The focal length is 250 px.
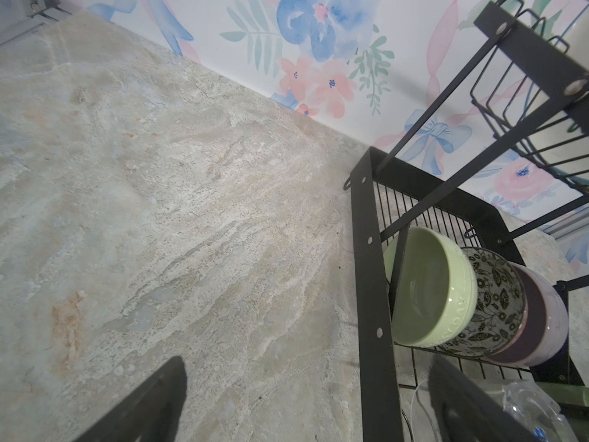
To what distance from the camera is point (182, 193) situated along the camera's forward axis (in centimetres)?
28.7

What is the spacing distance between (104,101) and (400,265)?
382 millimetres

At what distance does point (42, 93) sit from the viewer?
0.951ft

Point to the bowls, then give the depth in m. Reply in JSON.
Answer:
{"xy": [430, 286], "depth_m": 0.231}

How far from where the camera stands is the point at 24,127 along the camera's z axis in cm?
26.3

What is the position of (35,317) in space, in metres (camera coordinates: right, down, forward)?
(-0.189, 0.066, 0.189)

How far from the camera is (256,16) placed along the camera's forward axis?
0.397 meters

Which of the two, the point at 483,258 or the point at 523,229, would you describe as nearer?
the point at 483,258

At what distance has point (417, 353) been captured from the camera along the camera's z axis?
28.8 centimetres

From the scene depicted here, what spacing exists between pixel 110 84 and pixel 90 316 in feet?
0.914

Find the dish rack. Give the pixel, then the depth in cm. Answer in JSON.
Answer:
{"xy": [370, 268], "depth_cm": 26.0}

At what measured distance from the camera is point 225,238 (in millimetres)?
277

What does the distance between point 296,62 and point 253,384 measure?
1.482 feet

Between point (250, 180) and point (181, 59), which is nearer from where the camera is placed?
point (250, 180)

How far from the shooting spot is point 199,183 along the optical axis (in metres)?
0.302

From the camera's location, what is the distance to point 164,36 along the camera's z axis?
16.97 inches

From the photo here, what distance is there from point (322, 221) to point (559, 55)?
0.832ft

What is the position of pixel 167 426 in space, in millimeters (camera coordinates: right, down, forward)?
(-42, 63, 82)

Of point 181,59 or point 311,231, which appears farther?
point 181,59
